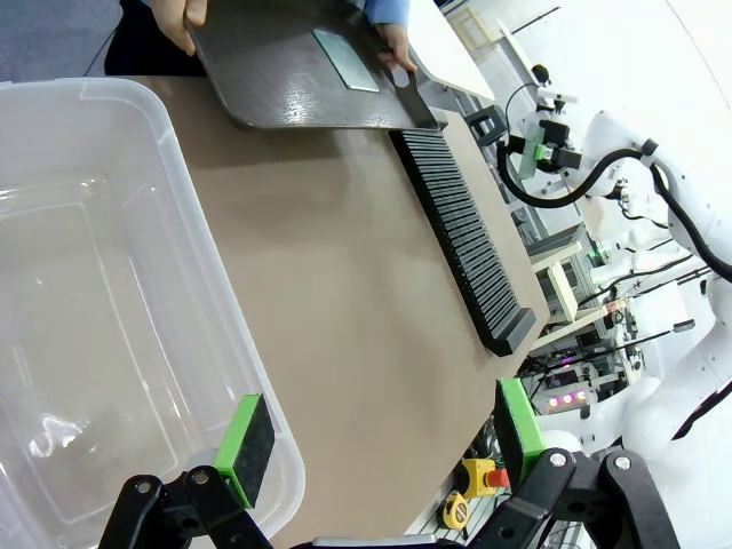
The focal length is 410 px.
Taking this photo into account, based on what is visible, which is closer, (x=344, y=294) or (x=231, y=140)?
(x=231, y=140)

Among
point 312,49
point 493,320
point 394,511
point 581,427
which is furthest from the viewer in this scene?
point 581,427

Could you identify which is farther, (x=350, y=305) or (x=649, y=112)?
(x=649, y=112)

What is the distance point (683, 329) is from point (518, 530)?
2754 millimetres

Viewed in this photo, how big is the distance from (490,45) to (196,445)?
3773 millimetres

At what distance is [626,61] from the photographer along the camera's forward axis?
104.25 inches

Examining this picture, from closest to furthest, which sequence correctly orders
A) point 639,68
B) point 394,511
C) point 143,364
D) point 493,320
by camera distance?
1. point 143,364
2. point 394,511
3. point 493,320
4. point 639,68

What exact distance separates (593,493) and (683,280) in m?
3.067

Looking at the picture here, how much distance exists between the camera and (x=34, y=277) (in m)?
0.245

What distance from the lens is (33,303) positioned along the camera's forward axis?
23.9 cm

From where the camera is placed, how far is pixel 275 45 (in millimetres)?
448

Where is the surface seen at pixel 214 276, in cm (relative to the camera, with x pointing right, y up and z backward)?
(-10.0, 0.3, -26.1)

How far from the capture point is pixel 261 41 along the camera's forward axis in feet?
1.410

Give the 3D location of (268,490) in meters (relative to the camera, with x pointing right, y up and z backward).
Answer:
(-0.065, -0.140, -0.248)

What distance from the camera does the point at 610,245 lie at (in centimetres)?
265.9

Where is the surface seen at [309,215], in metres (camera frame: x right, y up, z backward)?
(-0.069, 0.079, -0.496)

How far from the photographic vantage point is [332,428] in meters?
0.413

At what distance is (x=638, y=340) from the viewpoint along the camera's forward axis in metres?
2.224

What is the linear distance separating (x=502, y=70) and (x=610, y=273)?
1.995m

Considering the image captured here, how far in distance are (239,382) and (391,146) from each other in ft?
1.799

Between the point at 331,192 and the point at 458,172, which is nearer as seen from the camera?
the point at 331,192

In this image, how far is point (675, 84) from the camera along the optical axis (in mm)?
2486

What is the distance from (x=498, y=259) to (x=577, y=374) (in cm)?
221.3
